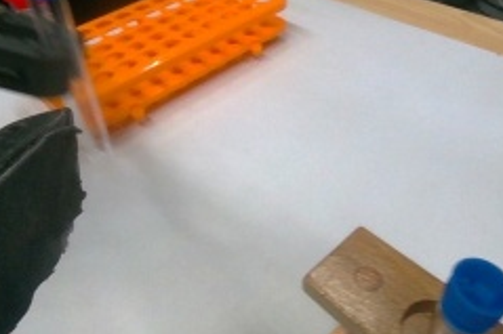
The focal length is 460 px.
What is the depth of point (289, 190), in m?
0.319
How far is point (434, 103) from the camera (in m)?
0.372
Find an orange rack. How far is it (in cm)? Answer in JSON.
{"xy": [177, 34], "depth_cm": 41.8}
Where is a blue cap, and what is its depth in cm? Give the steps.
Pixel: (478, 297)
Edges: (447, 322), (499, 270)
Size in the image = sqrt((499 - 447)**2 + (322 - 270)**2) = 74 px
Physical size ~ 2.1 cm
Distance = focal length * physical size / size in the image = 460 * 2.1 / 74 = 13.1 cm
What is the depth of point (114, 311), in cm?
26.1
